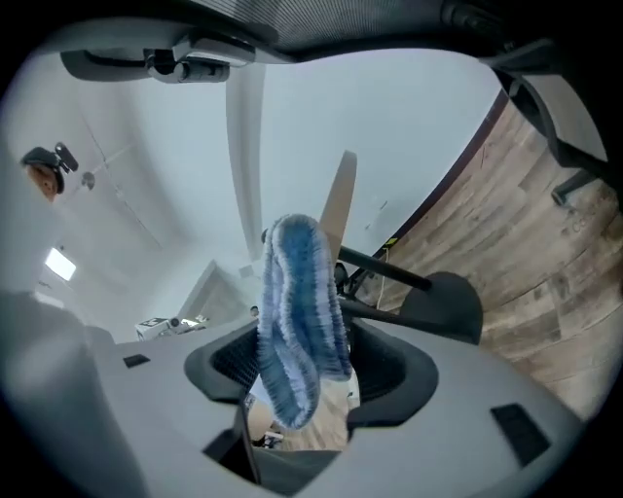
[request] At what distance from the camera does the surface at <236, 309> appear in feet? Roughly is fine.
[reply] 17 ft
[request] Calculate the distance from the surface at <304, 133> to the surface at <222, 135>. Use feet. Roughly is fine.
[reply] 2 ft
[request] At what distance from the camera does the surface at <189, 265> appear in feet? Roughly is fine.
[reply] 7 ft
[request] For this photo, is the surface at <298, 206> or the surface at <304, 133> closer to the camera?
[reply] the surface at <304, 133>
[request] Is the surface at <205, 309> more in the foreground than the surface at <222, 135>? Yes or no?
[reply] no
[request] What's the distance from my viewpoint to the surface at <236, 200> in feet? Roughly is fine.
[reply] 4 ft
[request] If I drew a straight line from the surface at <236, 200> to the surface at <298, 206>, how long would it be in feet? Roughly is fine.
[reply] 2 ft
